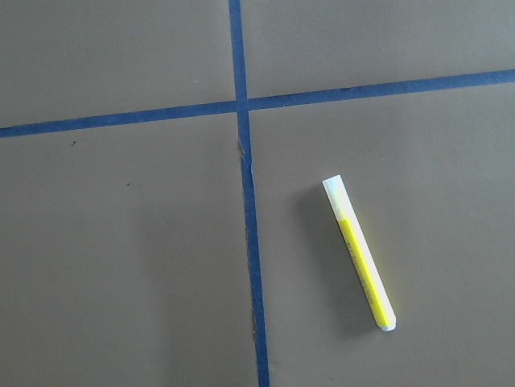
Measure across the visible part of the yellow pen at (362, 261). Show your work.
True span ≈ 13.4 cm
Edge pixels: (330, 178), (390, 330)
Span in the image = √((390 - 330)² + (330 - 178)²) = 163 px
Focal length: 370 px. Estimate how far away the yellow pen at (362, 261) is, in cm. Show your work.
Distance = focal length · true span / span in the image = 370 · 13.4 / 163 = 30.4 cm
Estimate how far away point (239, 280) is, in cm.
32.8
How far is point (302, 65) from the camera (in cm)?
32.0
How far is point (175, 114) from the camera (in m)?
0.333
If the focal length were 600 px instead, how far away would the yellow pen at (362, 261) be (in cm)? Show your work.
Distance = focal length · true span / span in the image = 600 · 13.4 / 163 = 49.3 cm
